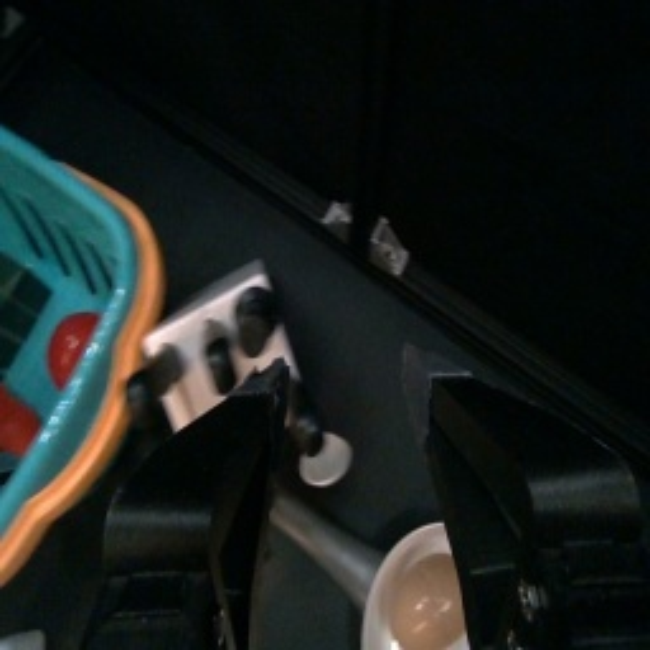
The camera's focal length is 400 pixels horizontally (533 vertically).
Of the two, the point at x=191, y=184 and the point at x=305, y=59, the farther is the point at x=191, y=184.
Of the point at x=613, y=77 and the point at x=610, y=229, the one nearer the lens is the point at x=613, y=77.
In camera coordinates, the point at x=572, y=52 has a depth of 17 cm.
The camera is separated from the point at x=77, y=567 by 31 cm.
The point at x=29, y=379 sits 35 cm from the camera.
